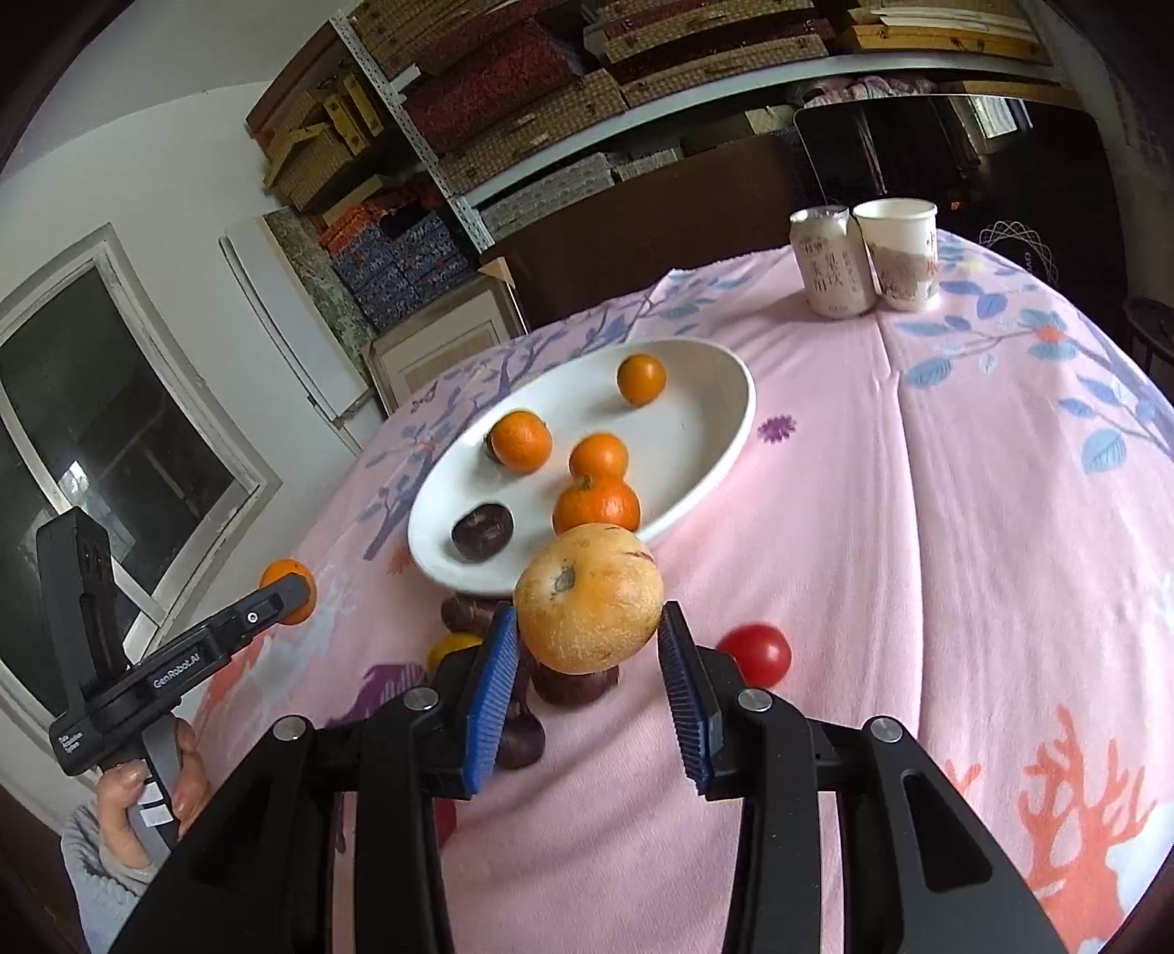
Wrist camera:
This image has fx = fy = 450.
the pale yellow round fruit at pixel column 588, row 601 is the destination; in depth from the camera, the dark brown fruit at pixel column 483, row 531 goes closer
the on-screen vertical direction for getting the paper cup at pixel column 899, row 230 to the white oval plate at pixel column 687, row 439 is down
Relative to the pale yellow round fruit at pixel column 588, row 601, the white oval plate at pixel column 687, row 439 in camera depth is farther.
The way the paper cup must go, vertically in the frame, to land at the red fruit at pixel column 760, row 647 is down.
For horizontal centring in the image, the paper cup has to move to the left.
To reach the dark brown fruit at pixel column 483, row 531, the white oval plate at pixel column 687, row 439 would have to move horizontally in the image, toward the left.
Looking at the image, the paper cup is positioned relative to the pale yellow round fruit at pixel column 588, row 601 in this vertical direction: up.
